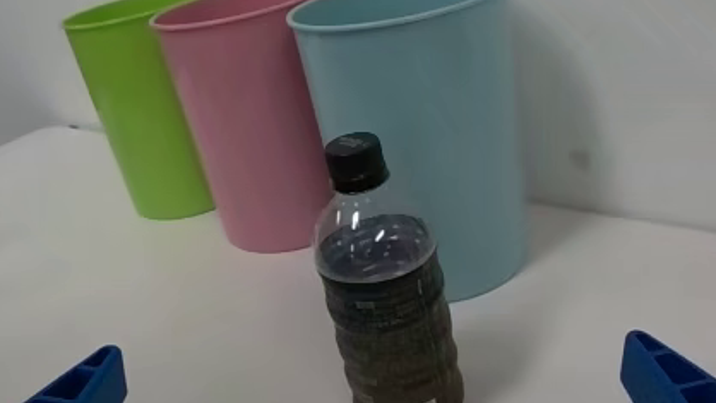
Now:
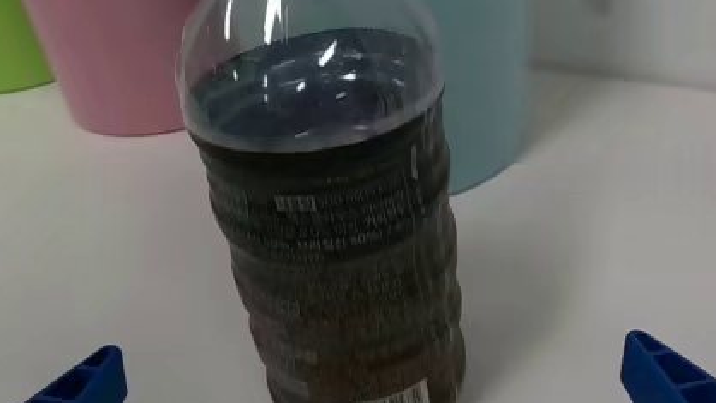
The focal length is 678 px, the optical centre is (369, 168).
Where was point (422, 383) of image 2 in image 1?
[433, 400]
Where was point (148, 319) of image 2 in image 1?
[283, 370]
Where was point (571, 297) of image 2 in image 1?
[535, 361]
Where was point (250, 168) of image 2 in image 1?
[345, 289]
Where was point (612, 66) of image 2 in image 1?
[594, 204]
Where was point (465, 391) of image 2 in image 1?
out of view
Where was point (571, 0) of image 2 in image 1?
[562, 160]
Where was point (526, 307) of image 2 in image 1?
[507, 367]
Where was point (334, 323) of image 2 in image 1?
[385, 363]
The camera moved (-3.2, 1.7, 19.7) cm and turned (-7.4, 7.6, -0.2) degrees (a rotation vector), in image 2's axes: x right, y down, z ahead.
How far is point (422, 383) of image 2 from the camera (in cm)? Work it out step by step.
Same point in image 1: (433, 400)
Lens distortion: small
With the camera's turn undone = (433, 400) rotated by (7.4, -7.6, 0.2) degrees = (341, 305)
Shift in x = 341 - 422 = -81 px
Pixels from centre = 341 - 369 = -28 px
Depth = (focal length × move right - pixels from centre × move ahead) / shift = (678 × (-3.2) - (-28) × 19.7) / (-81) = (-2169.6 - (-551.6)) / (-81) = -1618 / (-81) = 20.0 cm
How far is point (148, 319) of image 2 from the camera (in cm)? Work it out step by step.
Same point in image 1: (283, 370)
Lens distortion: small
With the camera's turn undone = (283, 370) rotated by (7.4, -7.6, 0.2) degrees = (193, 281)
Shift in x = 193 - 148 = 45 px
Pixels from centre = 193 - 369 = -176 px
Depth = (focal length × move right - pixels from centre × move ahead) / shift = (678 × (-3.2) - (-176) × 19.7) / 45 = (-2169.6 - (-3467.2)) / 45 = 1297.6 / 45 = 28.8 cm
